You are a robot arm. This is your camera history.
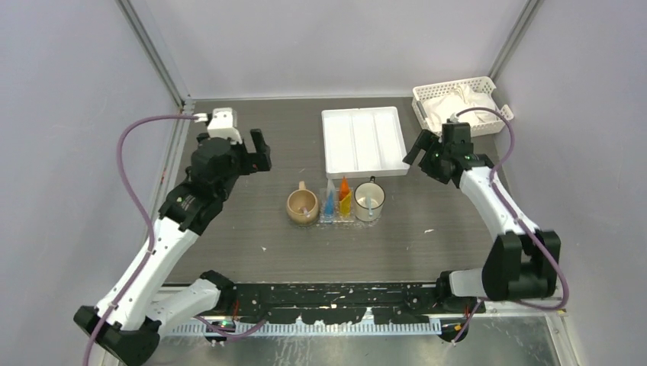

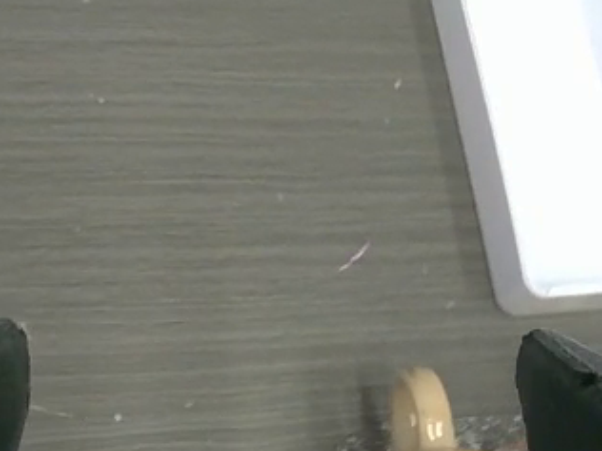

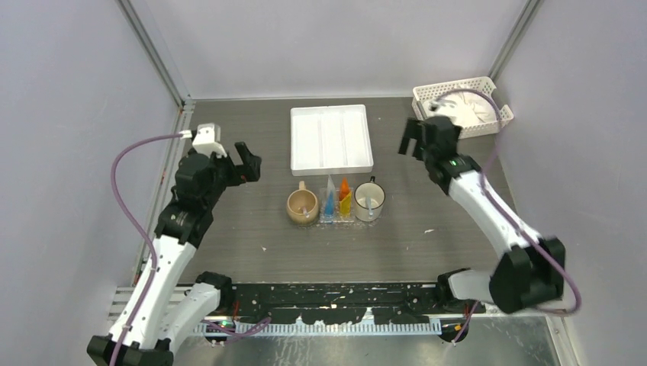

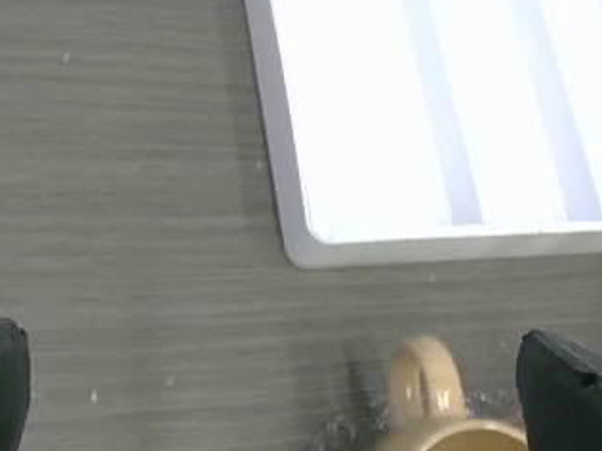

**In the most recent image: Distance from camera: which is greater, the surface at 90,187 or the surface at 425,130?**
the surface at 425,130

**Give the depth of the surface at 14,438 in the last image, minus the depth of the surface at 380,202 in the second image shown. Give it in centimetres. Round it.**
-36 cm

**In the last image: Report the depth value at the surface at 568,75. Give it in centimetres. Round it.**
~55 cm

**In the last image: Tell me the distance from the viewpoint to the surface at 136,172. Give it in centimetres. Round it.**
~44 cm

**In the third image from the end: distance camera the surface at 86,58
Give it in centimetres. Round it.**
~50 cm

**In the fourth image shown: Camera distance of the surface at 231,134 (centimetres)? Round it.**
~46 cm

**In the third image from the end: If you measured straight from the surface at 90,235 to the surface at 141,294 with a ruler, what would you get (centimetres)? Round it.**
~4 cm

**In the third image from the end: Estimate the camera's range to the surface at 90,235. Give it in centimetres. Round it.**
~46 cm

